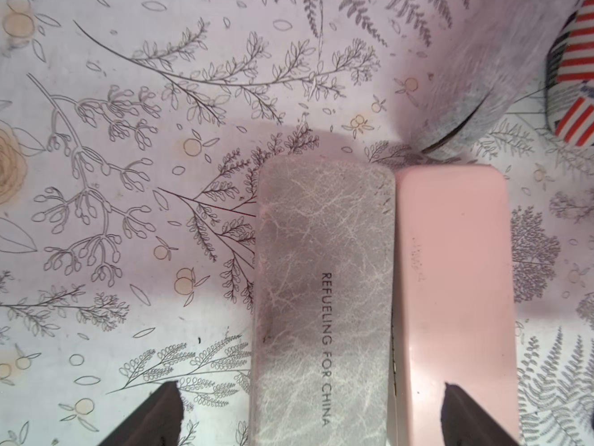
The distance from the fingertips to the grey marbled case seen at (322,293) is 0.051 m.
Aligning the TCP with the pink case seen at (453,271) requires a shift to the right.
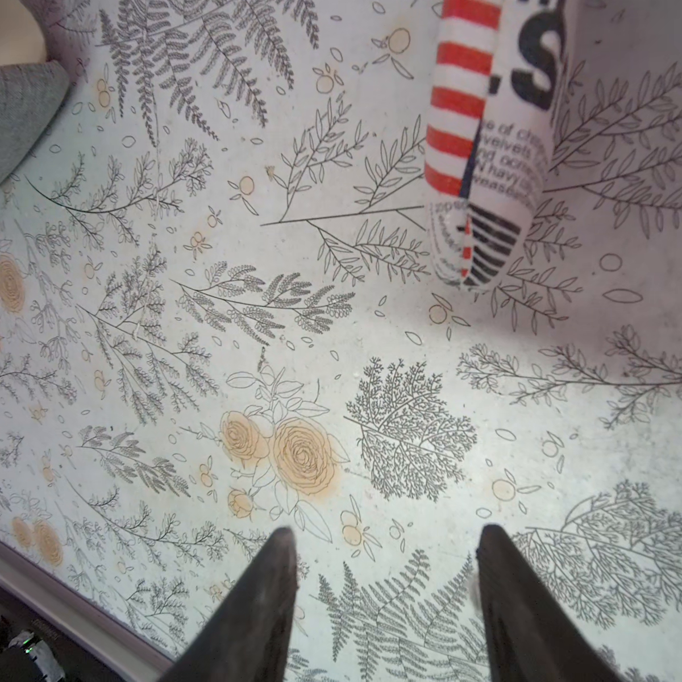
The distance from the fingertips to the flag-printed case seen at (483,147) is 0.096 m.
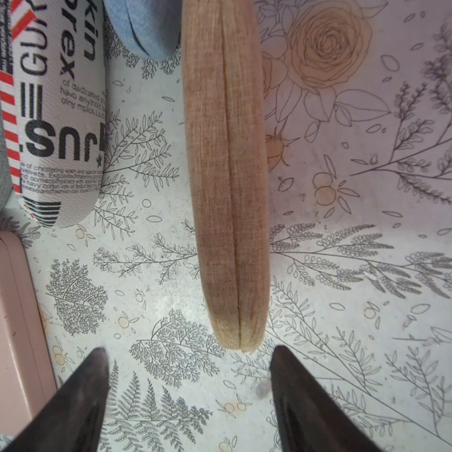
The distance from the fingertips to the tan fabric case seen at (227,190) is 0.062 m.
